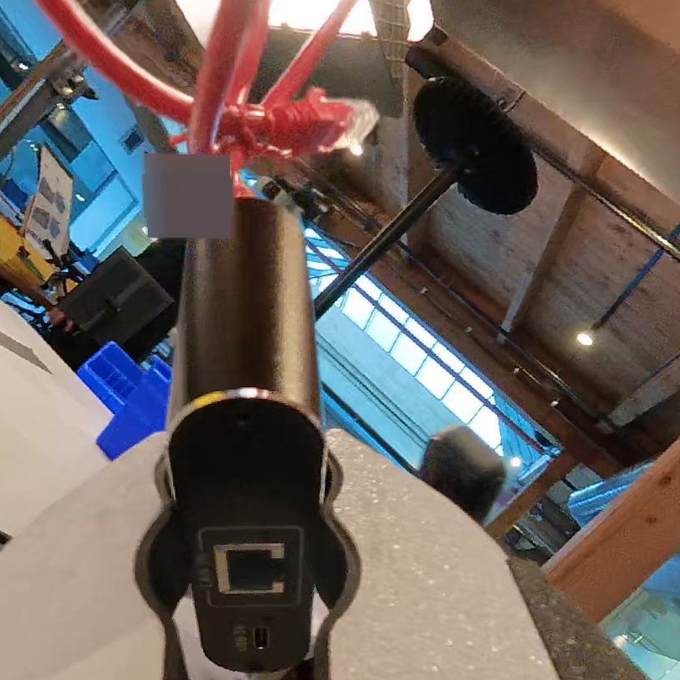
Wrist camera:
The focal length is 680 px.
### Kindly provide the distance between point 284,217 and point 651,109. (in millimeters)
~2626 mm

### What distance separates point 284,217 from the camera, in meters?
~0.136 m

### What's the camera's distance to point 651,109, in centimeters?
~250.2 cm

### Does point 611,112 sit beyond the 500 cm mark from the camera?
No

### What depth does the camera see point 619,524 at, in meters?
~1.831 m

